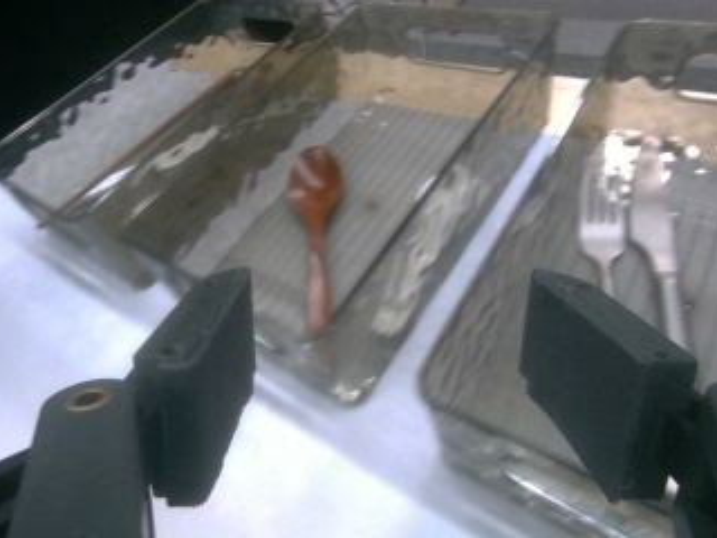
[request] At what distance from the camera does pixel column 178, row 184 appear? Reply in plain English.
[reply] From where the picture was taken, pixel column 178, row 184 is about 0.29 meters away.
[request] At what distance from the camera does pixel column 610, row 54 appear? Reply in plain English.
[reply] From where the picture was taken, pixel column 610, row 54 is about 0.28 meters away.
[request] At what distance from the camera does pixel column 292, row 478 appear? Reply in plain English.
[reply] From where the picture was taken, pixel column 292, row 478 is about 0.24 meters away.
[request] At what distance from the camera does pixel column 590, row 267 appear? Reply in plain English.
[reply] From where the picture was taken, pixel column 590, row 267 is about 0.28 meters away.
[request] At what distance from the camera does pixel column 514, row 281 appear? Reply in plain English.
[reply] From where the picture was taken, pixel column 514, row 281 is about 0.25 meters away.
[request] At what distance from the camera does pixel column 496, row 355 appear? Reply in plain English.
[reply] From where the picture was taken, pixel column 496, row 355 is about 0.25 meters away.
